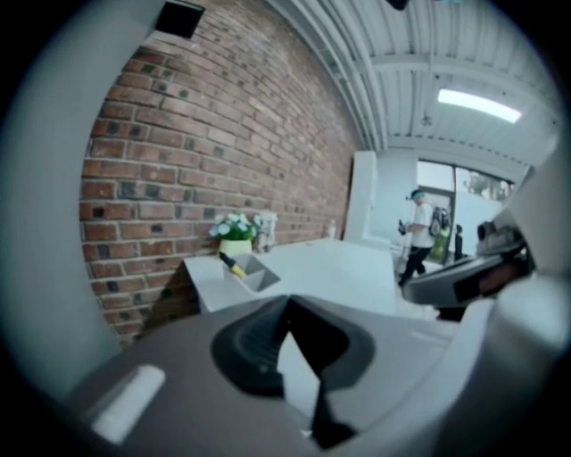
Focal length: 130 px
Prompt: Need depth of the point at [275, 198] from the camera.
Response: about 0.700 m

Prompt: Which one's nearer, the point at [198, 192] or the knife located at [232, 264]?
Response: the knife located at [232, 264]

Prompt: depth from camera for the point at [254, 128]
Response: about 0.511 m

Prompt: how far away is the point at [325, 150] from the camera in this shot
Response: about 1.026 m

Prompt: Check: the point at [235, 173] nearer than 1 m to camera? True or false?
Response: true

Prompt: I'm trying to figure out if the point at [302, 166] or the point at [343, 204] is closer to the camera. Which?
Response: the point at [302, 166]

